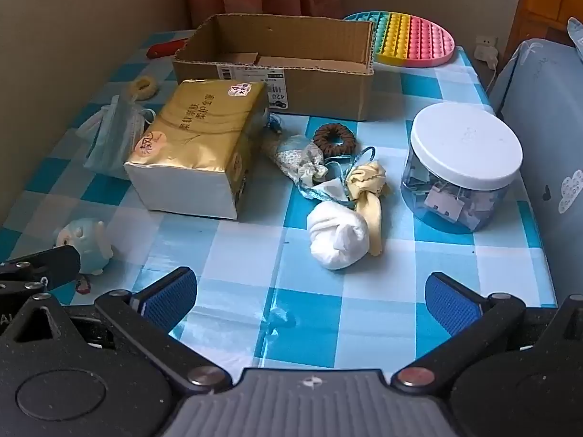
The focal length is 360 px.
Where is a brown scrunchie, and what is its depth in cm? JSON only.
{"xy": [333, 140], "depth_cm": 37.2}
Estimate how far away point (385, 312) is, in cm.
24.7
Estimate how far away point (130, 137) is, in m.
0.326
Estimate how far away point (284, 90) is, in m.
0.376
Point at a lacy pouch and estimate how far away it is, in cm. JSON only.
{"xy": [297, 160], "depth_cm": 31.9}
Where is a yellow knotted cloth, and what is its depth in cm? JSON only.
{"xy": [367, 186], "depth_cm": 29.2}
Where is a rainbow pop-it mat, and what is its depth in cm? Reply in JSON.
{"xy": [407, 37], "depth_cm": 54.0}
